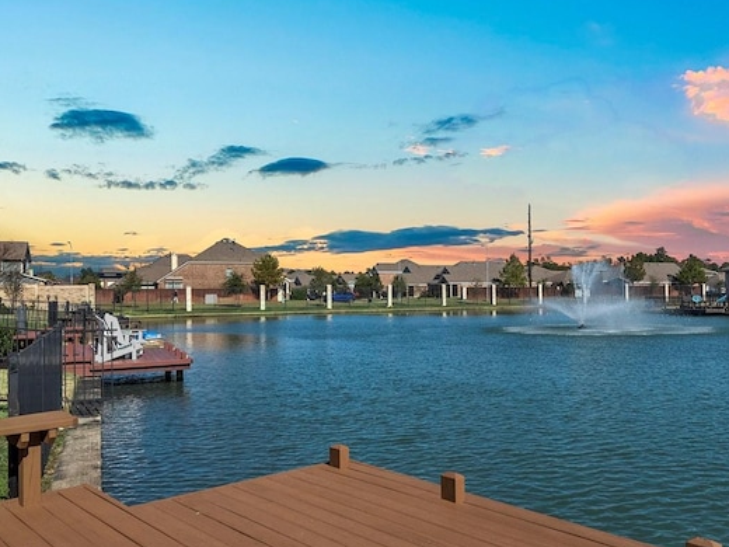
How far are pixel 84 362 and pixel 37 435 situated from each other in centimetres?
1504

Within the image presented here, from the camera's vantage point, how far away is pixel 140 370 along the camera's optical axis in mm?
22423

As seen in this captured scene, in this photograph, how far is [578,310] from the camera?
7078 centimetres

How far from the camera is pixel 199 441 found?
47.9 feet

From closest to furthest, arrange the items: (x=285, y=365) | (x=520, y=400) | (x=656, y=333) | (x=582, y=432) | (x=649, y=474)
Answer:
(x=649, y=474), (x=582, y=432), (x=520, y=400), (x=285, y=365), (x=656, y=333)

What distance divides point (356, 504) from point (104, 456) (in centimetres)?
797

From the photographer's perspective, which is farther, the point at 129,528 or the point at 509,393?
the point at 509,393

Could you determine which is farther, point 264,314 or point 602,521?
point 264,314

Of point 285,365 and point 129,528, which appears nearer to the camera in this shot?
point 129,528

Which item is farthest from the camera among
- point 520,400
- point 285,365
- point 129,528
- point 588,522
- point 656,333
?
point 656,333

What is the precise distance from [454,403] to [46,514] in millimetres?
13141

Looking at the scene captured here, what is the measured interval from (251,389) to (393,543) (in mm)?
16341

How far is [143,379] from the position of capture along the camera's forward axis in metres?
23.7

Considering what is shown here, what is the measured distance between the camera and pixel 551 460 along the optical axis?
1224 cm

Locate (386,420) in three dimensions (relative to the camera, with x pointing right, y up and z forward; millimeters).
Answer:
(513, -3132, 16529)

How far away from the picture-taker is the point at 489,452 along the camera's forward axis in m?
13.0

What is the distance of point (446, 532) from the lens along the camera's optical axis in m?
5.95

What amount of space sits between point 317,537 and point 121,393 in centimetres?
1663

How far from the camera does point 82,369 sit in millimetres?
21560

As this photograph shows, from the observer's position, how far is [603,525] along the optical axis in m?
9.02

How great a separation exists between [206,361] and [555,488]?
69.0 feet

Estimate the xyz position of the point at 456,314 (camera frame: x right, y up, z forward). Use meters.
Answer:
(9.06, -3.96, 73.29)

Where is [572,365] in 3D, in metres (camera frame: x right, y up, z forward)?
(7.19, -3.14, 25.73)
